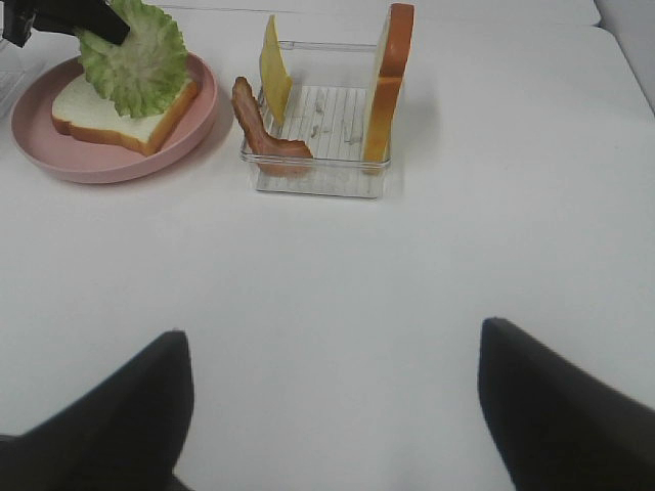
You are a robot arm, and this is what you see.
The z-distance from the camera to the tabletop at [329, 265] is 42.7 centimetres.
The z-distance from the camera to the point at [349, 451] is 33.3 centimetres.
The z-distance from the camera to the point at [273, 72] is 52.7 centimetres.
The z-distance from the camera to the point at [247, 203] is 47.4 centimetres.
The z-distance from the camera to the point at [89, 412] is 8.2 centimetres.
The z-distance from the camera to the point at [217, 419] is 34.8 centimetres.
